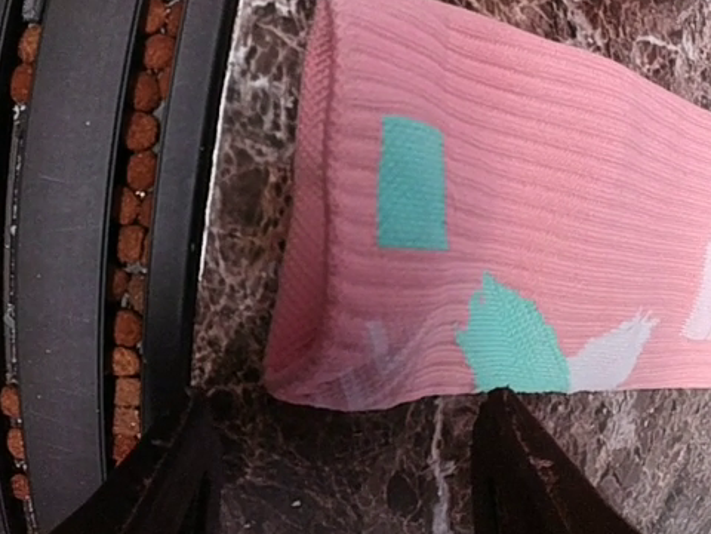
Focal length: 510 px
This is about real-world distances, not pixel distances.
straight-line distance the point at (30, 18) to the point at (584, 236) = 134 millimeters
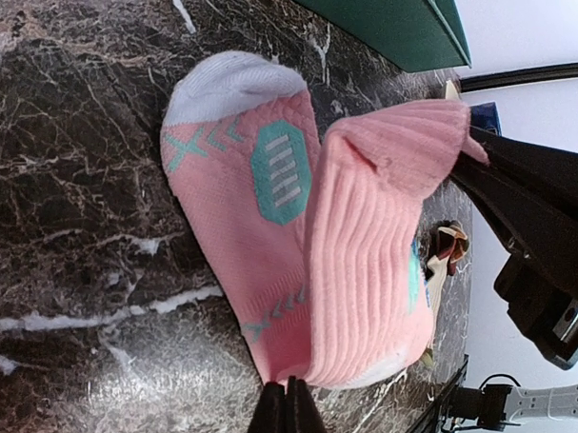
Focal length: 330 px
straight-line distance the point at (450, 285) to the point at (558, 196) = 454 millimeters
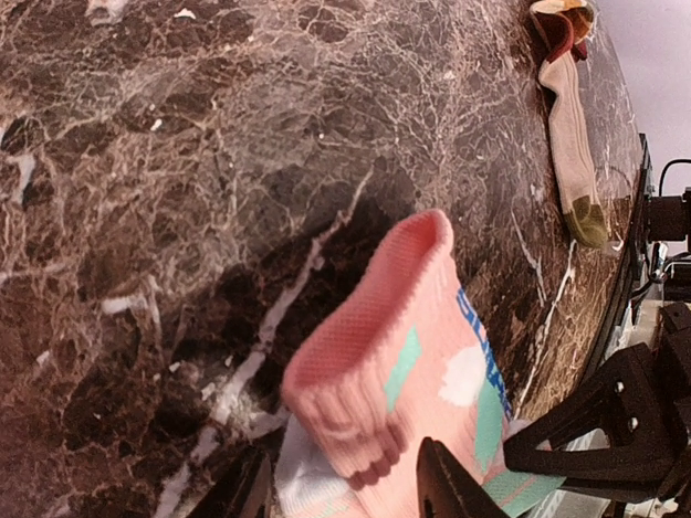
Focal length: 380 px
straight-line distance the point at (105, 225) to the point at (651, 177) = 720 millimeters
